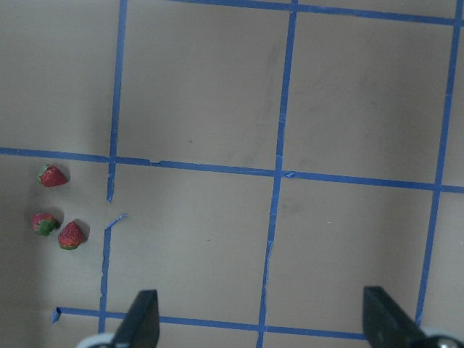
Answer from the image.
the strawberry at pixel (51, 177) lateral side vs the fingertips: left
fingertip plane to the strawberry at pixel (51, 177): 31 cm
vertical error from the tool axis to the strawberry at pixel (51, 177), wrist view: up by 2 cm
